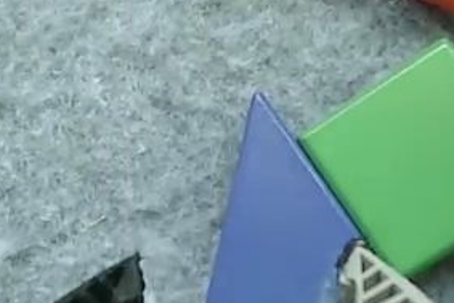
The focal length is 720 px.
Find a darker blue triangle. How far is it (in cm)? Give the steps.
Location: (278, 228)
Endpoints: (227, 203), (359, 235)
Span in the image = sqrt((359 - 227)^2 + (235 - 203)^2) = 136 px
Real span ≈ 2.6 cm
Depth = focal length * real span / span in the image = 720 * 2.6 / 136 = 13.8 cm
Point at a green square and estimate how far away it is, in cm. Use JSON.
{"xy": [424, 161], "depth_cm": 13.7}
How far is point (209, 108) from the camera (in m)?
0.160
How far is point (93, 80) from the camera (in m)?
0.168
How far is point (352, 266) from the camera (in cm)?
12.0
